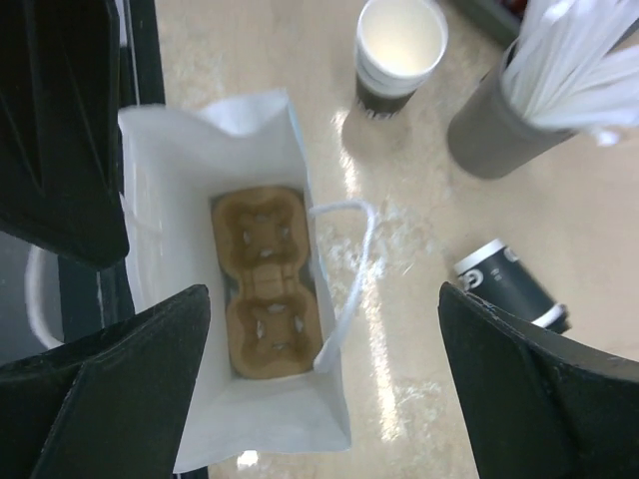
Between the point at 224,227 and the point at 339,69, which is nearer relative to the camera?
the point at 224,227

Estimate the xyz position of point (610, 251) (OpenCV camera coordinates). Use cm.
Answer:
(36.6, 0.8, 50.2)

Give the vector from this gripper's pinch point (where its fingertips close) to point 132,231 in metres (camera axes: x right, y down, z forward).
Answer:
(-0.125, -0.027, 0.104)

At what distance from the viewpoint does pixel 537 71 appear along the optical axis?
0.358 metres

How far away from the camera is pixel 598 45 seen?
32.6 cm

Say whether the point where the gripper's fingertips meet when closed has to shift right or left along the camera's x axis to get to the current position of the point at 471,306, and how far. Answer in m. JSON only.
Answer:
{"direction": "right", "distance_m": 0.045}

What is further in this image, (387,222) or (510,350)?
(387,222)

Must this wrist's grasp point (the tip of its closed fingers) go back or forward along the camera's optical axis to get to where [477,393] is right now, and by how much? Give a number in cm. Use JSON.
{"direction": "back", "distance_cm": 3.7}

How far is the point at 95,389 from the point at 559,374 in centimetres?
8.8

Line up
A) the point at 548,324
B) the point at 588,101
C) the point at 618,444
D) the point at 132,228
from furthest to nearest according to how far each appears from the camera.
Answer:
the point at 548,324
the point at 588,101
the point at 132,228
the point at 618,444

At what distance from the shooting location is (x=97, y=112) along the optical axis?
109 mm

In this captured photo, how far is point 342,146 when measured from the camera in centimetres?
51.2

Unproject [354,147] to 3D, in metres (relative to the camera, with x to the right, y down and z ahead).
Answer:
(0.036, -0.128, 0.512)

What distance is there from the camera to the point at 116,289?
48.2cm

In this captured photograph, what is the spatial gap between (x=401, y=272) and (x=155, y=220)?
0.309 metres

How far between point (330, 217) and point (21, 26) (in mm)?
421

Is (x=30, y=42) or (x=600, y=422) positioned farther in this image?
(x=30, y=42)

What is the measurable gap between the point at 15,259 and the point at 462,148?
0.571m

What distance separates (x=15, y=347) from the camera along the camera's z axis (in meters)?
0.470

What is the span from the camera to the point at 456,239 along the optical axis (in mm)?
501

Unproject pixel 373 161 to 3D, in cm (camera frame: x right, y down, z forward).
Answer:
(6.0, -11.0, 51.1)

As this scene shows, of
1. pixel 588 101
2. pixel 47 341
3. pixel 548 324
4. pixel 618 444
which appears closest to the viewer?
pixel 618 444

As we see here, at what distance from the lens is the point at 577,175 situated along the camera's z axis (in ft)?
1.684

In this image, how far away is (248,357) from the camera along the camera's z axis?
1.429ft

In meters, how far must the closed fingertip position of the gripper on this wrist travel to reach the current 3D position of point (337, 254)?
0.347

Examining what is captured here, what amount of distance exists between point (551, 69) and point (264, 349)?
40.5cm

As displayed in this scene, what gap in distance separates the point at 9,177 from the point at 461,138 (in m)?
0.467
